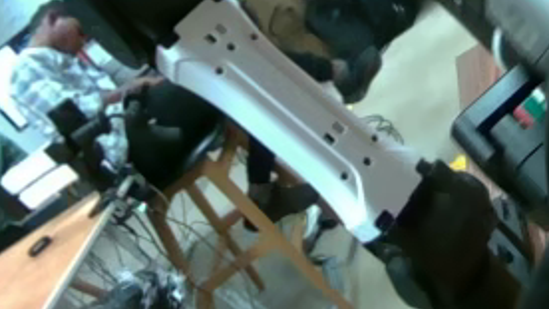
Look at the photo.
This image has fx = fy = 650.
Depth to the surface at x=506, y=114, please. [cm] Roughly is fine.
13 centimeters from the camera.
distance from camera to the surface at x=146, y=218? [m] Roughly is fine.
About 1.97 meters.
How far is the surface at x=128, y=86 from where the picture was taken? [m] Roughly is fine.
It's roughly 1.99 meters from the lens.
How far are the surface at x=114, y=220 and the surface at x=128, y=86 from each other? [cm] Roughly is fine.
I'd say 46 centimeters.
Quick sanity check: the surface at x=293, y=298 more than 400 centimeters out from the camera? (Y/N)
N
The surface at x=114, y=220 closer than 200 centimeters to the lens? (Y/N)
Y
